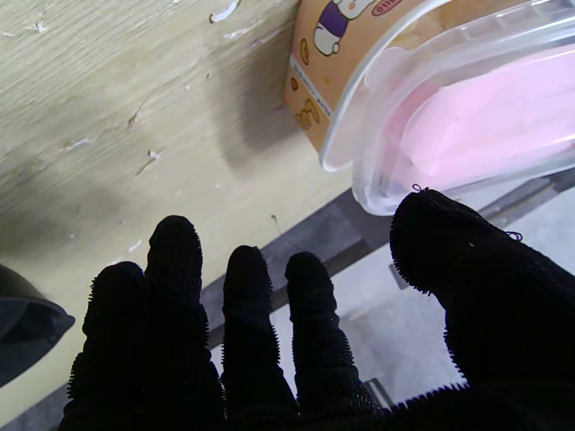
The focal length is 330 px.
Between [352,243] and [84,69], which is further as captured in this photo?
[352,243]

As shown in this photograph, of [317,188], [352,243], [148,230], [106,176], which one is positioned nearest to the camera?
[106,176]

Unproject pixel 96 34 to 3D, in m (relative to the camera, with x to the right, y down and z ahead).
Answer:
(-0.071, -0.067, 0.118)

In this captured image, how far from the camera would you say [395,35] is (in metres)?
0.13

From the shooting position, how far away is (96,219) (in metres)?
0.20

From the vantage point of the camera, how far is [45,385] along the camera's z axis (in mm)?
422

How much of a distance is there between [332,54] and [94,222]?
174 mm

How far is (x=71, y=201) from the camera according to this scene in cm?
17.9

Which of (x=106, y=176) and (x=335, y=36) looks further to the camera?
(x=106, y=176)

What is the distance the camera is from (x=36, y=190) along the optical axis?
0.16m

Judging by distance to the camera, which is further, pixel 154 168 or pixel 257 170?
pixel 257 170

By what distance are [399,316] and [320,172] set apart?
0.744ft

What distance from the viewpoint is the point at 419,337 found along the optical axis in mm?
431

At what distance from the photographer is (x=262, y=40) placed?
6.58 inches

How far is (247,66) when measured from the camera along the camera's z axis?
0.576 ft

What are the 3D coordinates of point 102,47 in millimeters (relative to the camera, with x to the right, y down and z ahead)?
(-71, -65, 123)

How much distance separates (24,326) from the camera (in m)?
0.23

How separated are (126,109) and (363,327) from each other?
39.2 centimetres

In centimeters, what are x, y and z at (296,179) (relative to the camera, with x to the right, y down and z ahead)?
(0.9, -3.8, 34.6)

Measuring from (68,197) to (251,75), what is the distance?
0.400ft

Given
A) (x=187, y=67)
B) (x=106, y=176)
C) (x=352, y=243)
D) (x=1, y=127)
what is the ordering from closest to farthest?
(x=1, y=127) < (x=187, y=67) < (x=106, y=176) < (x=352, y=243)

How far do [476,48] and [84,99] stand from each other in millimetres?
150

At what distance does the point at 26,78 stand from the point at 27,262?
0.439 feet
